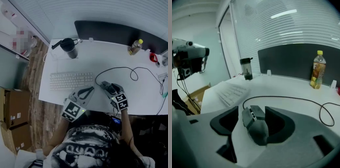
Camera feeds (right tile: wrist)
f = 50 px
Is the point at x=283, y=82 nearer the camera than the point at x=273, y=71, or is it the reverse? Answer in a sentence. Of the two, the point at x=283, y=82 and the point at x=273, y=71, the one nearest the camera is the point at x=283, y=82.
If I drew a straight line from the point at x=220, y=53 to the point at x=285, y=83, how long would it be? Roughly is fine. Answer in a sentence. distance from the point at x=220, y=53 to the point at x=285, y=83 is roughly 1733 millimeters
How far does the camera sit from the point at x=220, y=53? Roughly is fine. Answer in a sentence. The camera sees the point at x=220, y=53 at a depth of 1106 millimeters.
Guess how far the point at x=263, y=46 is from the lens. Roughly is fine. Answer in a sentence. The estimated depth of the point at x=263, y=46 from the camera is 408 millimeters.
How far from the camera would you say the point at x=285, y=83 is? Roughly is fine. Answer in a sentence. From where the picture was taken, the point at x=285, y=83 is about 306 millimeters away.
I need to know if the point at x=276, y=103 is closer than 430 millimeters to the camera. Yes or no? yes
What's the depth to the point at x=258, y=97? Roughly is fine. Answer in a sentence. The depth of the point at x=258, y=97 is 231 millimeters.
